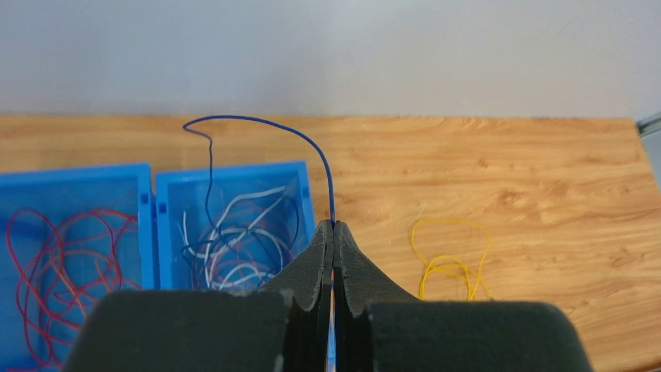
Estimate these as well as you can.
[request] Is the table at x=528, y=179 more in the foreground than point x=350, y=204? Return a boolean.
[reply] false
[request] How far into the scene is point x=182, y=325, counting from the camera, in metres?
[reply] It's 0.031 m away.
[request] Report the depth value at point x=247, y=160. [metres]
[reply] It's about 0.469 m away.
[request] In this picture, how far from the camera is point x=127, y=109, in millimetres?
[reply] I'd say 435 mm.
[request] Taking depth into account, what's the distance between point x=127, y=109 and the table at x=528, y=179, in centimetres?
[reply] Approximately 63.3 cm.
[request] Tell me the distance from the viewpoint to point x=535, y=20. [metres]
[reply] I'd estimate 0.365 m.
